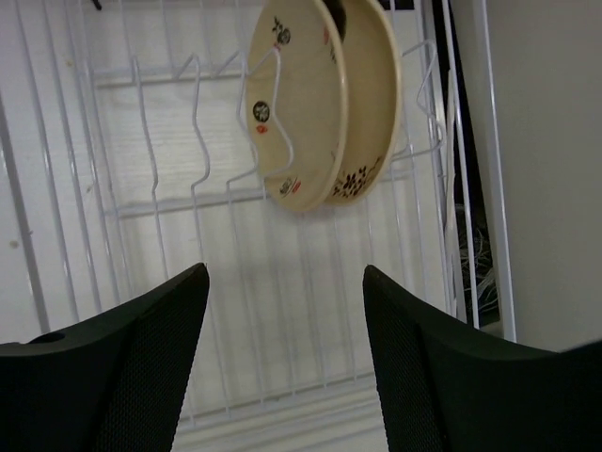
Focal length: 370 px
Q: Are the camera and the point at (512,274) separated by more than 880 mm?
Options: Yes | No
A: No
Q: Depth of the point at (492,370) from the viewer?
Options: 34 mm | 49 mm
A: 49 mm
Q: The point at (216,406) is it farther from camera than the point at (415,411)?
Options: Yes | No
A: Yes
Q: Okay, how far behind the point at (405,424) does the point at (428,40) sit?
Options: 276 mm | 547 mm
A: 276 mm
